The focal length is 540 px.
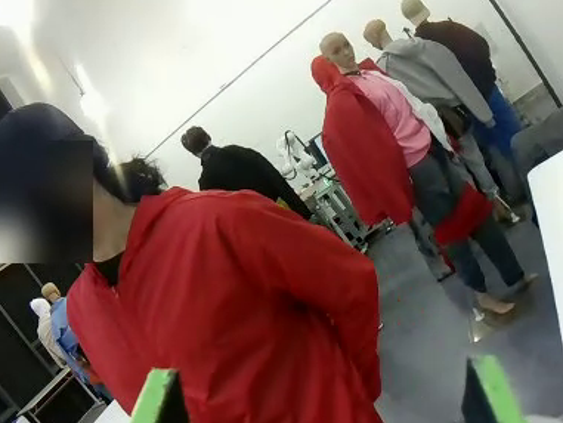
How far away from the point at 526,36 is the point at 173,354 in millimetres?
3502

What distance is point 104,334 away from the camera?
33.70 inches

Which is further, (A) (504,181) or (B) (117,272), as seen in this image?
(A) (504,181)

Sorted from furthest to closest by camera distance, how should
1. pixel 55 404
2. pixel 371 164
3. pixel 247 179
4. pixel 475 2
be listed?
pixel 55 404 > pixel 475 2 > pixel 247 179 > pixel 371 164

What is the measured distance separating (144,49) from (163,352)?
618.2cm

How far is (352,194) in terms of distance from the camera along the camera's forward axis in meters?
2.52

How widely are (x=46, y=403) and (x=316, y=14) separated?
19.389ft

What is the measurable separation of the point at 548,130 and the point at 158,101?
5388mm

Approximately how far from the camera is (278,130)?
21.295ft

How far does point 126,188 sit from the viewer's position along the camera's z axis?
858 millimetres

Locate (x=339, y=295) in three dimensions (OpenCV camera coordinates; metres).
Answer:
(0.090, 0.132, 0.829)

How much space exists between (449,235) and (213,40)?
4614 mm

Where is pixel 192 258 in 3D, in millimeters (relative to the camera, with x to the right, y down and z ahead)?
(-131, 68, 779)

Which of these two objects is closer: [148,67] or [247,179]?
[247,179]

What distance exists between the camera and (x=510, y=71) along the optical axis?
5.38 meters

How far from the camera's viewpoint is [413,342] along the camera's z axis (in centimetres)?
298.5

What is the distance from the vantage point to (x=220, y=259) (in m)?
0.79

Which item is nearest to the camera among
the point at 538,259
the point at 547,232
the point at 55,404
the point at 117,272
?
the point at 117,272

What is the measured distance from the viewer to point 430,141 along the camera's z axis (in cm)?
239.7

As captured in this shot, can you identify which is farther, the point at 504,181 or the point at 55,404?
the point at 55,404

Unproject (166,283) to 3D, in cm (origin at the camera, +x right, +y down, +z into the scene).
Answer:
(-17.5, 10.8, 79.0)

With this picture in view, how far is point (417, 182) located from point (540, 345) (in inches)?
37.24

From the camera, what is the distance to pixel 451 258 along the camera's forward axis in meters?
2.58
